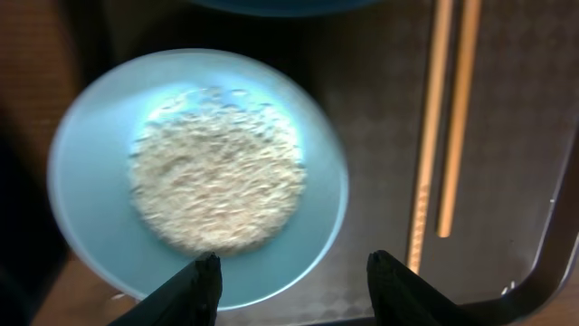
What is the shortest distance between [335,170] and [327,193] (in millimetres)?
14

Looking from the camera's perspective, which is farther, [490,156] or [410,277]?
[490,156]

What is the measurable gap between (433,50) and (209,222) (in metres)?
0.154

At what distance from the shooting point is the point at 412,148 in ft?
0.582

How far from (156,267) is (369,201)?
12.7cm

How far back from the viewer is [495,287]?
224 millimetres

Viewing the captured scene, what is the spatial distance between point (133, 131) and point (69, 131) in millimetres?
33

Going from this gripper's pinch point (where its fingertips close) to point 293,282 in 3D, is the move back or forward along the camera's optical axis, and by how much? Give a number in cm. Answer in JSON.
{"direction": "forward", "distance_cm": 4.6}

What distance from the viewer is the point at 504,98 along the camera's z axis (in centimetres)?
17.4

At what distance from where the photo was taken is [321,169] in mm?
139

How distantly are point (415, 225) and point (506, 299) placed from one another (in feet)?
0.363

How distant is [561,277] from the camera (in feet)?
0.692

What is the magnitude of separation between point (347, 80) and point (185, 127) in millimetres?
88

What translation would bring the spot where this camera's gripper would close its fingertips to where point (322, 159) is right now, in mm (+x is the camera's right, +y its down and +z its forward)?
(15, -35, 41)

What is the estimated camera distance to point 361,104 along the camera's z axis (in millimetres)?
165

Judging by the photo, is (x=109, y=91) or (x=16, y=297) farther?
(x=16, y=297)

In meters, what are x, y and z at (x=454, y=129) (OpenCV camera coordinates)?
(0.097, -0.021, 0.175)

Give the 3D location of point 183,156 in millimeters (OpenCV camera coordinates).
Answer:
(-55, -4, 150)

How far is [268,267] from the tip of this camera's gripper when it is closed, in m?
0.064

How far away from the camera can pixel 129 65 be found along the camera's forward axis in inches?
4.12

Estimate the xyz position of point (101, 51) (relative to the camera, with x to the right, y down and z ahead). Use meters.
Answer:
(-0.092, -0.055, 0.141)

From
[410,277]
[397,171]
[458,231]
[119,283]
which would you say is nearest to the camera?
[410,277]

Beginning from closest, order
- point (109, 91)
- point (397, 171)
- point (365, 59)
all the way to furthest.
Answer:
point (109, 91)
point (365, 59)
point (397, 171)

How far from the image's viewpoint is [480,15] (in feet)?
0.514

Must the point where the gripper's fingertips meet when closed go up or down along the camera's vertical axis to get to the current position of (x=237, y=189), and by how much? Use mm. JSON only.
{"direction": "up", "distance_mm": 20}

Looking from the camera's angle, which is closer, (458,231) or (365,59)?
(365,59)

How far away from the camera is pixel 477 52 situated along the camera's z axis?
0.163 metres
